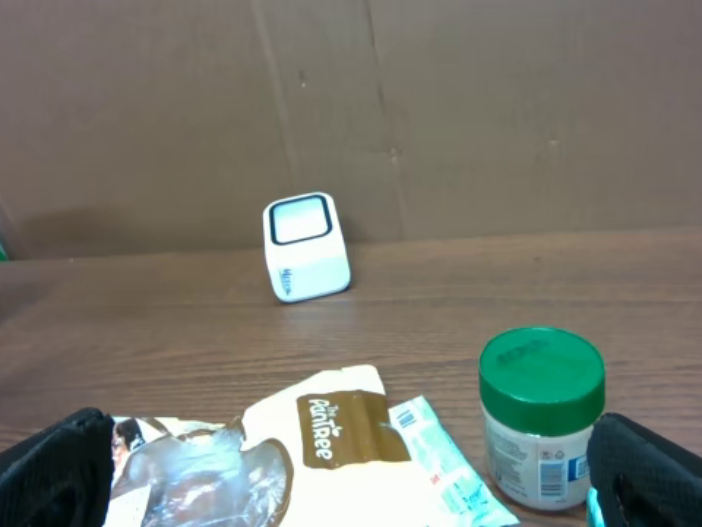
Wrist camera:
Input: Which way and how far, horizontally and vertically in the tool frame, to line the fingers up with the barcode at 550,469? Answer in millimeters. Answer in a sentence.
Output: To line the gripper up with the barcode at 550,469 in its own frame, it should move 97 millimeters to the right and 128 millimeters down.
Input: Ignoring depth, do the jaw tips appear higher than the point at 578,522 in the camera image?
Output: Yes.
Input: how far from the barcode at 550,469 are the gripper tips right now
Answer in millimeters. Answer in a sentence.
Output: Right now, the barcode at 550,469 is 193 millimeters from the gripper tips.
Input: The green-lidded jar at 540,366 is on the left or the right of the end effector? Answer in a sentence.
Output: Aligning the TCP with the green-lidded jar at 540,366 requires a shift to the right.
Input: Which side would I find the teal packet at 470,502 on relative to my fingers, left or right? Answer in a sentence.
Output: Compared with the jaws, the teal packet at 470,502 is off to the right.
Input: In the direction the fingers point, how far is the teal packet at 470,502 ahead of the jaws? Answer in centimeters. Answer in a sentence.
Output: Counting only the direction the gripper points, the teal packet at 470,502 is ahead of the jaw tips by 10.6 centimeters.
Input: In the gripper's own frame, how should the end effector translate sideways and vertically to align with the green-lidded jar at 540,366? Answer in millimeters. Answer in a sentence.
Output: The alignment correction needed for the green-lidded jar at 540,366 in gripper coordinates is 94 millimeters to the right and 86 millimeters down.
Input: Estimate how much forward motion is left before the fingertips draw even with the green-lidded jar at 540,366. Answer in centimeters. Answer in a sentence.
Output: The approach depth from the fingertips to the green-lidded jar at 540,366 is about 13.7 centimeters.
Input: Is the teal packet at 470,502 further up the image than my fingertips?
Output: No.
